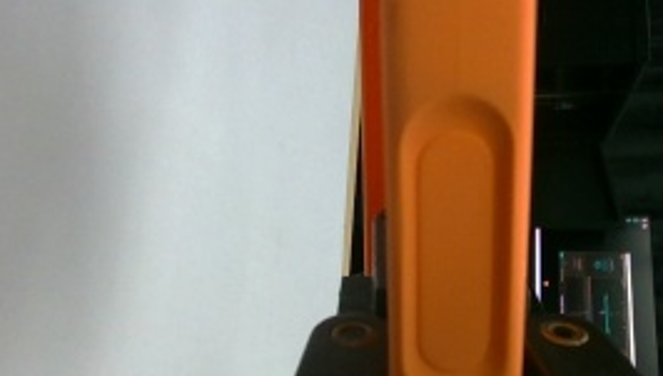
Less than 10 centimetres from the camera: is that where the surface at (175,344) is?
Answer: nope
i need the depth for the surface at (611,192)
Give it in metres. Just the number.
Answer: 1.909
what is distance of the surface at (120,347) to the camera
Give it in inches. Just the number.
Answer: 8.0
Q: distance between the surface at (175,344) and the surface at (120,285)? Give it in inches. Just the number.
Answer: 1.8
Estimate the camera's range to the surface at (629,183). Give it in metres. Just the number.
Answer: 2.333
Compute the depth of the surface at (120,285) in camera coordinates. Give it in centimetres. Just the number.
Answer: 20.4
